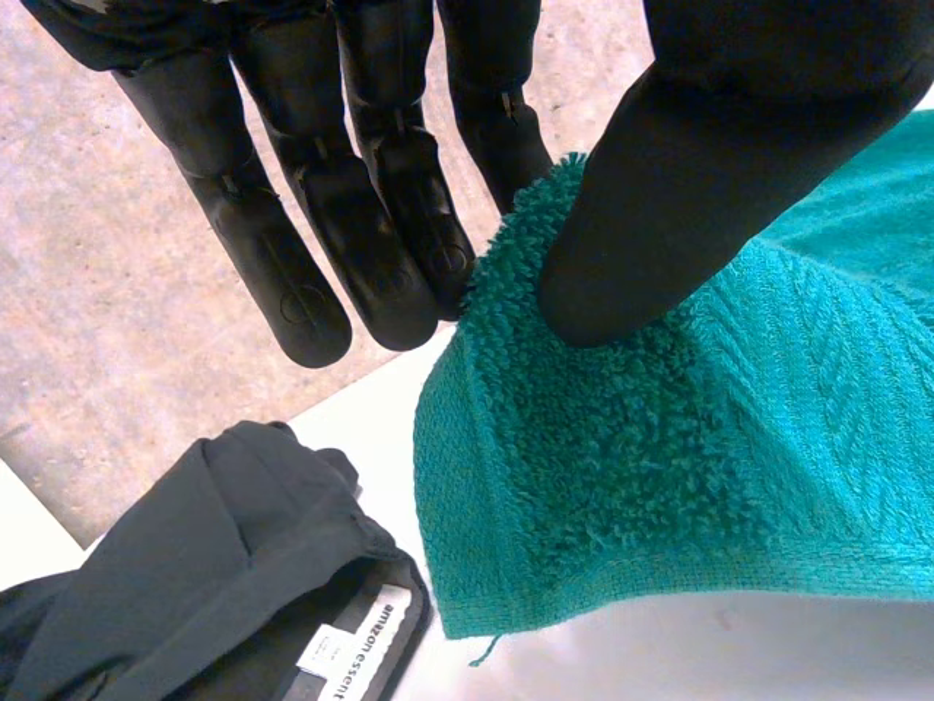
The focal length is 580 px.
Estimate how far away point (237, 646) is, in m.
0.24
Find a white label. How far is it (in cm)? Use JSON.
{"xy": [352, 672], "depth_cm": 23.3}
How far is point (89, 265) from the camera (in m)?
0.57
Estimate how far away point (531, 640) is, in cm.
22.3
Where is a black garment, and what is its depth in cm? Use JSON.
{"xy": [251, 548], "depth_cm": 28.1}
